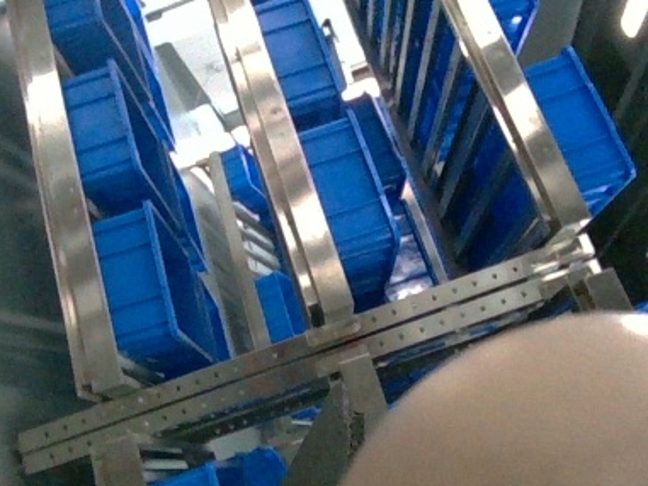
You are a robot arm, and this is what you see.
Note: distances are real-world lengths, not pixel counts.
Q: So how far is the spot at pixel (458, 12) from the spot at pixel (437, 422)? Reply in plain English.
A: The Euclidean distance from the spot at pixel (458, 12) to the spot at pixel (437, 422) measures 5.7 ft.
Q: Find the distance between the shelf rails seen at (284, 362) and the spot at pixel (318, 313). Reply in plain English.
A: As the crow flies, the shelf rails seen at (284, 362) to the spot at pixel (318, 313) is 0.6 ft.
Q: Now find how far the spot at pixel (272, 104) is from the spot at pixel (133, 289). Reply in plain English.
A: The spot at pixel (133, 289) and the spot at pixel (272, 104) sit about 1.9 ft from each other.
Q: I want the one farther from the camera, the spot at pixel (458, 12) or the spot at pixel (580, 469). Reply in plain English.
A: Measured from the camera, the farther of the spot at pixel (458, 12) and the spot at pixel (580, 469) is the spot at pixel (458, 12).
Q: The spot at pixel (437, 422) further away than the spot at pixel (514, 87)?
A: No.
